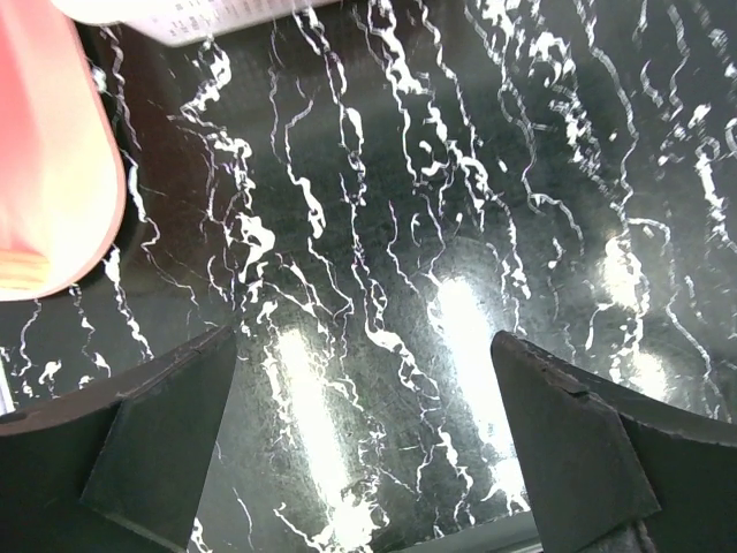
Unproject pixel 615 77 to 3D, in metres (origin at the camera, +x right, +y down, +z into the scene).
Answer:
(0.218, -0.180, 0.394)

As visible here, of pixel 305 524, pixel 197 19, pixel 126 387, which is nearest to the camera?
pixel 126 387

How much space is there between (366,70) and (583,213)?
0.742 feet

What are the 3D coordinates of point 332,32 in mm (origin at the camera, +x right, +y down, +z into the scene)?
(-33, -217, 390)

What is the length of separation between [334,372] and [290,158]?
187 mm

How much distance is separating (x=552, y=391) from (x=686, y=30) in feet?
1.490

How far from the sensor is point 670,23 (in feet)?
1.301

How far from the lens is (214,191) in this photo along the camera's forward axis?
0.383 metres

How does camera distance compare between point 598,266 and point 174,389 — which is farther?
point 598,266

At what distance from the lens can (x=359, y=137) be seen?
38.8 cm

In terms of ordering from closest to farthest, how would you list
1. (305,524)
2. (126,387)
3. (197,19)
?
(126,387)
(197,19)
(305,524)

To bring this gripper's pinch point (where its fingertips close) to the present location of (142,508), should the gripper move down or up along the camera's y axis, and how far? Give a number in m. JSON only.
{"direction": "down", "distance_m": 0.026}

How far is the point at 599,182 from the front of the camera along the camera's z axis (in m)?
0.391

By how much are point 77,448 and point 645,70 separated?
0.486m

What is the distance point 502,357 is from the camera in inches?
5.58

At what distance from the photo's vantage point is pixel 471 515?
14.96 inches

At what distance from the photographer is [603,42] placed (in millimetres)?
395

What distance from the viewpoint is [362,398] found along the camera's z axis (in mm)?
381

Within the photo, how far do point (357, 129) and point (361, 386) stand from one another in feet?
0.723

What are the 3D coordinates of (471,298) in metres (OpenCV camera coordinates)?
(0.087, 0.016, 0.385)

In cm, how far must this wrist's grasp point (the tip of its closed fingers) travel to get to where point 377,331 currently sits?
23.5

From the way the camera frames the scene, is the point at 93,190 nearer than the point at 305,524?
Yes

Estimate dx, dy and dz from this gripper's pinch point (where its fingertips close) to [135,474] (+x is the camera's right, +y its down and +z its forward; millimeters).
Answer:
(-43, 18, -64)

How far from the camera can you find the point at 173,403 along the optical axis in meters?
0.101

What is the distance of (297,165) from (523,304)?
0.749 feet

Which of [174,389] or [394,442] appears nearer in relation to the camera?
[174,389]

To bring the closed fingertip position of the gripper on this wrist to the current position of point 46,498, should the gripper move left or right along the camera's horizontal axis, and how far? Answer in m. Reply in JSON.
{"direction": "left", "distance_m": 0.044}
